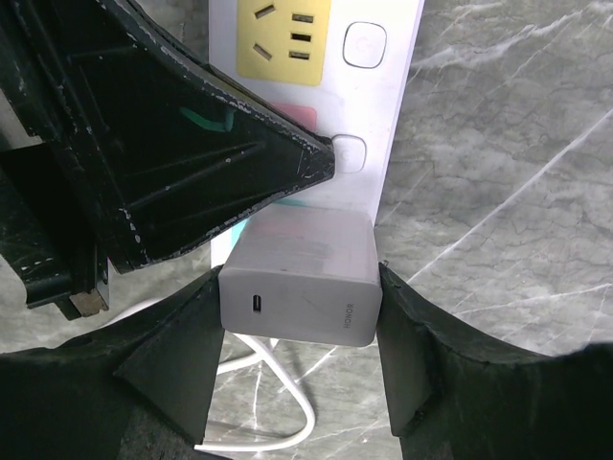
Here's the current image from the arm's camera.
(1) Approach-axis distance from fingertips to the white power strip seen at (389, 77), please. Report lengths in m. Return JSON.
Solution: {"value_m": 0.054}
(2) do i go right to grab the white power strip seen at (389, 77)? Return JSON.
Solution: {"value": true}
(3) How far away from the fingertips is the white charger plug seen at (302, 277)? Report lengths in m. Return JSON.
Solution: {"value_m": 0.026}
